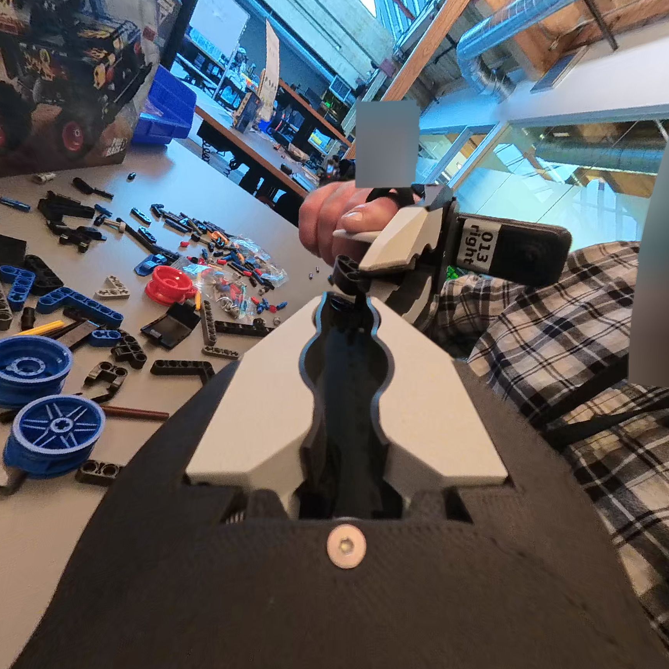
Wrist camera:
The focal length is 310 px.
- What's the depth to the point at x=465, y=198?
- 398.4 centimeters
- Work out how far the black connector at x=346, y=270 is from the camera's viewpoint.
- 14.5 centimeters
- Tell me how far into the scene the point at x=377, y=293 sits, measured from the camera.
- 18.6 centimeters
- Estimate the camera's range to the point at x=559, y=533.
- 5.3 centimeters
- Depth of the monster truck at x=53, y=63 from the viewer?
- 24.3 centimeters
- Work out which of the grey table at x=226, y=204 and the point at x=114, y=72 is closer to the camera.
- the point at x=114, y=72
- How much distance separates the camera from the point at x=227, y=95?
- 453.0 centimeters
- What distance is there between the monster truck at x=53, y=63 and the grey table at x=226, y=204?
- 30.7 centimeters
